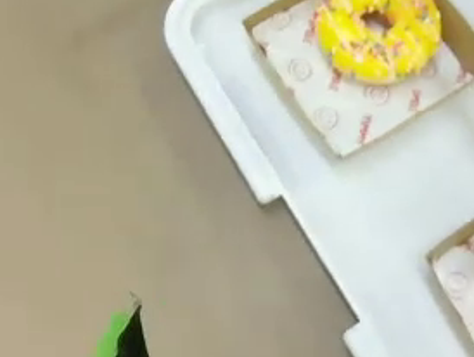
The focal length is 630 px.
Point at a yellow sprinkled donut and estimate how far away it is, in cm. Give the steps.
Position in the image: (386, 52)
Edge pixels: (317, 25), (440, 25)
Apparent span = 440 - 317 = 123 px
Actual span ~ 9.1 cm
Depth = focal length * actual span / apparent span = 630 * 9.1 / 123 = 46.6 cm
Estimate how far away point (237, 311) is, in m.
0.409
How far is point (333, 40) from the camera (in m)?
0.449
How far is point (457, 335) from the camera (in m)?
0.399
